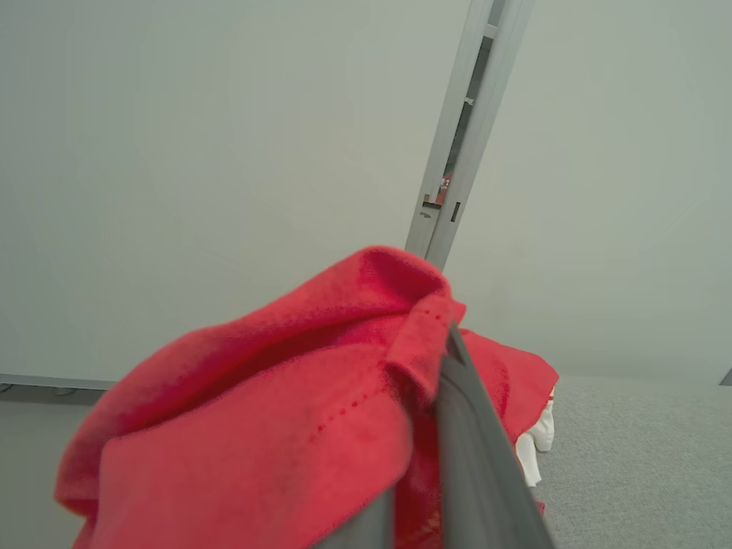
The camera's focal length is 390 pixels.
- point 344,208 camera distance: 61.5 centimeters.
- shallower of point 549,495 and point 721,101: Point 549,495.
- point 582,418 depth estimate: 39.9 centimeters.
- lens-to-point 518,321 distance: 75.2 centimeters.
- point 250,147 distance from viewpoint: 55.8 centimeters.
- point 90,74 depth value: 49.4 centimeters.
- distance point 250,147 to point 90,74: 20.2 centimeters.
